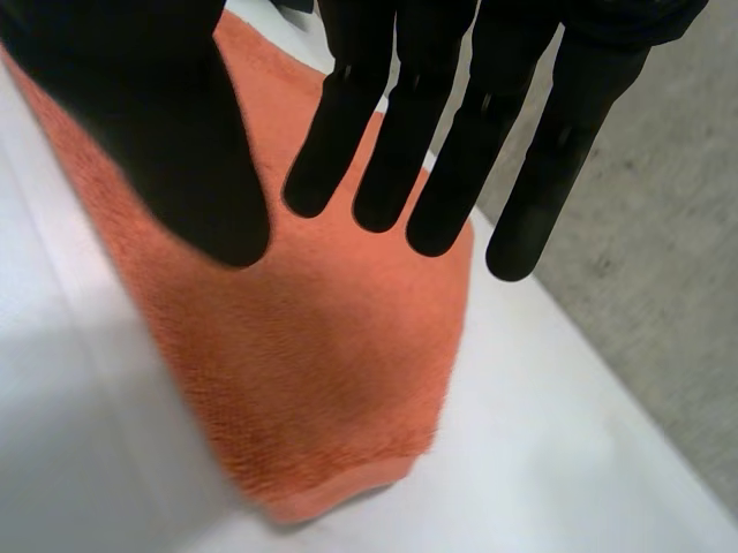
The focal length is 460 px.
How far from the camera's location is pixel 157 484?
129 mm

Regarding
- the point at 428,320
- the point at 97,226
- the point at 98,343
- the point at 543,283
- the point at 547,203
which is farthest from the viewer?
the point at 543,283

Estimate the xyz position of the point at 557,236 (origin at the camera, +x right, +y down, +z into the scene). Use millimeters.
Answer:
(244, -46, 575)

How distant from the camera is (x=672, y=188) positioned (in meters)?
0.50

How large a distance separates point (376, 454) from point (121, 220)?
138 millimetres

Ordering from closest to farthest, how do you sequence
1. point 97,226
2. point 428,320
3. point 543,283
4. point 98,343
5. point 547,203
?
point 547,203 → point 98,343 → point 97,226 → point 428,320 → point 543,283

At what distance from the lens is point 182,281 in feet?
0.58

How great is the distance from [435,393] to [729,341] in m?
0.42

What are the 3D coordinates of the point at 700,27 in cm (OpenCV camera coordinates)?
(35.9, -26.3, 48.2)

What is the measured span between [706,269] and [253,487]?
0.54 m

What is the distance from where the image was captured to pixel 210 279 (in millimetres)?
189

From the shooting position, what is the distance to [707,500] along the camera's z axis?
0.47 meters

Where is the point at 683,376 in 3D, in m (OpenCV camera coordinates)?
(0.358, 0.116, 0.506)

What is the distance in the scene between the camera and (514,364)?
0.35m

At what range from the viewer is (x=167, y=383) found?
148mm

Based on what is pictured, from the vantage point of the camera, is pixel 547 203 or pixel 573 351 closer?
pixel 547 203

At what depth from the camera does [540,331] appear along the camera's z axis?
0.45 meters

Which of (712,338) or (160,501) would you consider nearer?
(160,501)

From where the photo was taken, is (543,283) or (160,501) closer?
(160,501)

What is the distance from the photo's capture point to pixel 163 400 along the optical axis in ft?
0.47

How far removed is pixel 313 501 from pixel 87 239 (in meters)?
0.12

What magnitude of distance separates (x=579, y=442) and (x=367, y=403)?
21.5 centimetres

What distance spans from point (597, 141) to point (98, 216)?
0.55 meters
